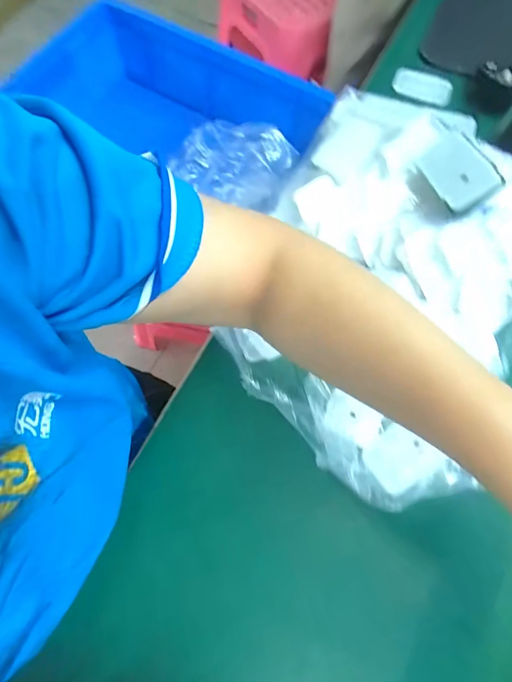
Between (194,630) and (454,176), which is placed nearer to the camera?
(194,630)

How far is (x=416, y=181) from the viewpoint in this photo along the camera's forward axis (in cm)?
34.1

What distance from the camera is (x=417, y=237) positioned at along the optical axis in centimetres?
33.2

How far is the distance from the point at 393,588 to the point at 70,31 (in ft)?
2.934

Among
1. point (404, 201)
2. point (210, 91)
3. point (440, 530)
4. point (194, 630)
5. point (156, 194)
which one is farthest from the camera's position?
point (210, 91)

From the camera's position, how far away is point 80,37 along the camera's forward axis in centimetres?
62.9

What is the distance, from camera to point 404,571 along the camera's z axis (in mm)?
297

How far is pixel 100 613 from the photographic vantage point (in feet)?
0.871

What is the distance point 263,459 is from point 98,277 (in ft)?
0.765

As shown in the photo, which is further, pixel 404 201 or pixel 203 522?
pixel 404 201

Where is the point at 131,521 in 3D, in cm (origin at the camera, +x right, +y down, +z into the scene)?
(-10.1, 14.7, 29.9)

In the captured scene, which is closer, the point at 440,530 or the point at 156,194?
the point at 156,194

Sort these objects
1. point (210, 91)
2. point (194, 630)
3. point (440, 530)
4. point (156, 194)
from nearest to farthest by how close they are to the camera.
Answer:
point (156, 194) → point (194, 630) → point (440, 530) → point (210, 91)

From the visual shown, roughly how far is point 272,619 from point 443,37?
69.3 centimetres

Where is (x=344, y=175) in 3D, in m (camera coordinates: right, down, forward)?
(0.086, -0.161, 0.358)

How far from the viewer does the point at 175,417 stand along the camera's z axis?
323 millimetres

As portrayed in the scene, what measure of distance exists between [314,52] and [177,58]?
1.360ft

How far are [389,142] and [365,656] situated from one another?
440mm

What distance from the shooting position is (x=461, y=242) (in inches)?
13.01

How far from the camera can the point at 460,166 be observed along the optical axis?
319 millimetres

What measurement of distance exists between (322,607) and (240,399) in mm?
175

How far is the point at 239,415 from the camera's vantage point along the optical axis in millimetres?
333

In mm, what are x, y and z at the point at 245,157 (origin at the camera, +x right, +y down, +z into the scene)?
(-19, -342, 685)
